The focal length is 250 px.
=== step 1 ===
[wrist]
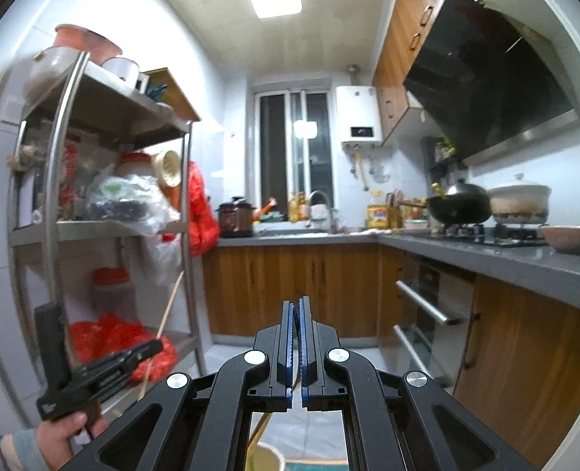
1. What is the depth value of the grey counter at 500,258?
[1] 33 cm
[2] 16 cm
1
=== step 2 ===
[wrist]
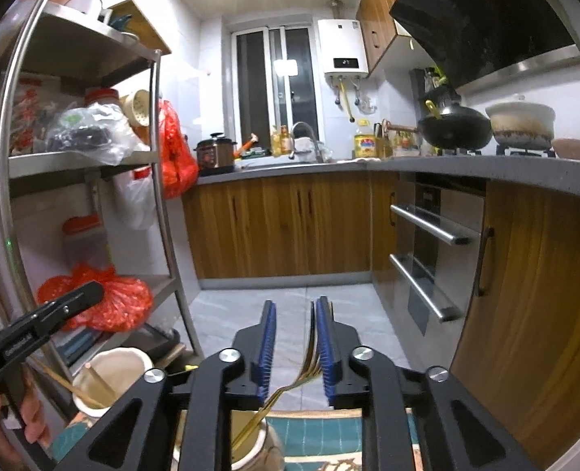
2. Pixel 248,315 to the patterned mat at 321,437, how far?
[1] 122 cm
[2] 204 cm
1
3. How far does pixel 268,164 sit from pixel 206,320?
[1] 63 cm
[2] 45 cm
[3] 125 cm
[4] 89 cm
3
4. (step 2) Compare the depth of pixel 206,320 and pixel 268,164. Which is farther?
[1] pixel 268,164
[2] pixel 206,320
1
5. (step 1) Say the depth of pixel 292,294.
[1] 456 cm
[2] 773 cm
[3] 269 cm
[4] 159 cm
4
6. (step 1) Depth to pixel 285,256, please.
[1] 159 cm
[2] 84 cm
1
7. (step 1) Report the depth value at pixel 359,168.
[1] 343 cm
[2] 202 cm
2
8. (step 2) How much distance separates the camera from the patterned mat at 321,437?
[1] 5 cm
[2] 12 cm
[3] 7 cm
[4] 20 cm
4
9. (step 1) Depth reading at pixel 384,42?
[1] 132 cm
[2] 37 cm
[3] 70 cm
1
